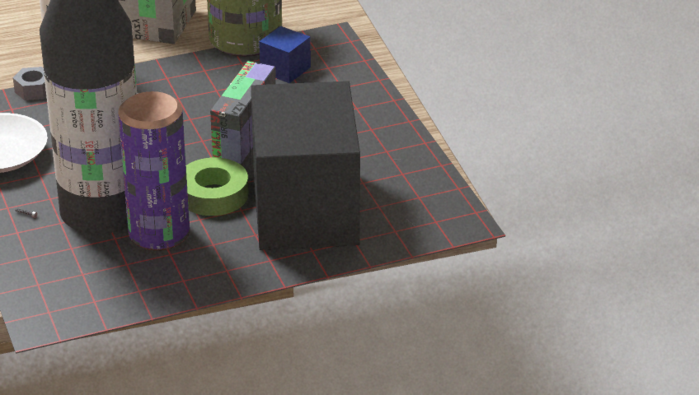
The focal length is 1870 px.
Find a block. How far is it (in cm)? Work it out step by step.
Position in the image: (286, 53)
Opposite edges: (260, 54), (310, 54)
Size in the image = 310 - 260 = 50 px
Physical size ≈ 4.9 cm
Depth = focal length × physical size / size in the image = 1870 × 4.9 / 50 = 183.3 cm
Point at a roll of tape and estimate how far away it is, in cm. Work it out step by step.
Position in the image: (217, 196)
Opposite edges: (187, 186), (247, 186)
Size in the image = 247 - 187 = 60 px
Physical size ≈ 5.3 cm
Depth = focal length × physical size / size in the image = 1870 × 5.3 / 60 = 165.2 cm
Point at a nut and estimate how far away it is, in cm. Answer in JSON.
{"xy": [30, 83], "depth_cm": 178.7}
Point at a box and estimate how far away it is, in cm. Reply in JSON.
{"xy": [238, 114], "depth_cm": 165.1}
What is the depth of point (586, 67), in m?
3.069
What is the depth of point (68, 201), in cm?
161.4
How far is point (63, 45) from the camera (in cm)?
151.5
